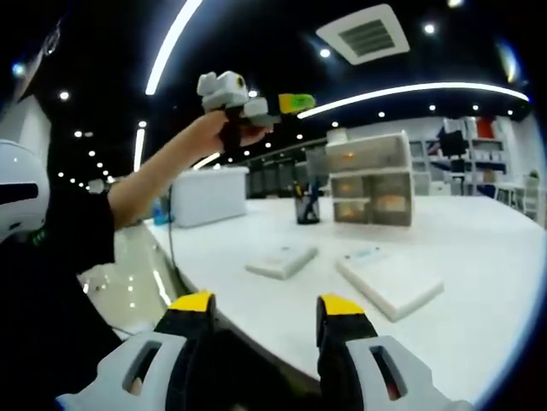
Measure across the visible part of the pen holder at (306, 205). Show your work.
Physical span ≈ 7.3 cm
Edges: (296, 210), (319, 208)
Span in pixels = √((319 - 296)² + (210 - 208)²) = 23 px
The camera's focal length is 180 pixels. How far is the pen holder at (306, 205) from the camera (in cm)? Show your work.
Distance = focal length × physical span / span in pixels = 180 × 7.3 / 23 = 57.1 cm
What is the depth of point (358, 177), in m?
0.415
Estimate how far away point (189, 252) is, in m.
0.416
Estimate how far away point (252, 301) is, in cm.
19.9
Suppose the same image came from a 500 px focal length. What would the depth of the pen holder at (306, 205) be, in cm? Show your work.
Distance = focal length × physical span / span in pixels = 500 × 7.3 / 23 = 158.7 cm
